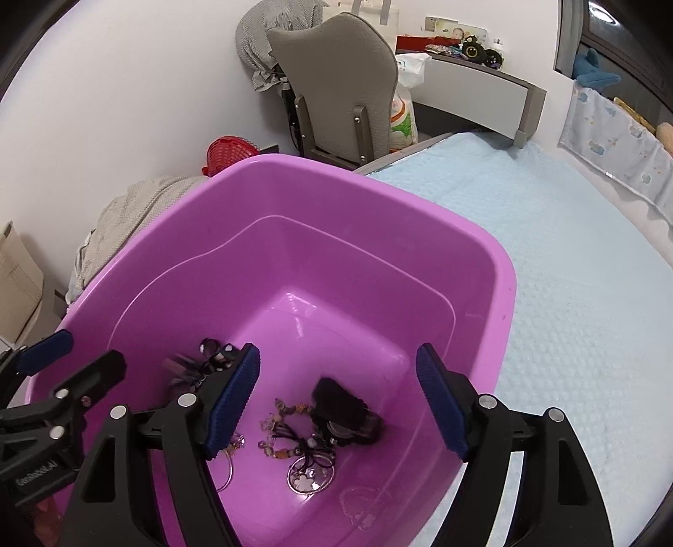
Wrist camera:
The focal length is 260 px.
Taking depth into account, what's the distance between point column 391, row 142 and point column 525, row 126? No need to be exact.
Approximately 42 centimeters
For point column 237, row 174 and point column 455, row 89, whose distance to the camera is larger?
Point column 455, row 89
depth from camera for point column 390, row 304
No need to be exact.
Approximately 25 centimeters
Calculate the distance from point column 455, row 89 to point column 390, row 304. No need to be exact.
Approximately 77 centimeters
What's the spatial distance between point column 537, row 195 and point column 237, row 174? No need to be exact.
Approximately 68 centimeters
Report the depth value at point column 309, row 139. No need to be exact.
Approximately 82 centimeters
What depth would a depth sensor at the camera report for point column 537, row 195? No need to be exact.
Approximately 49 centimeters
Judge whether point column 391, row 142 lies more than 120 centimeters away from the camera.
Nope
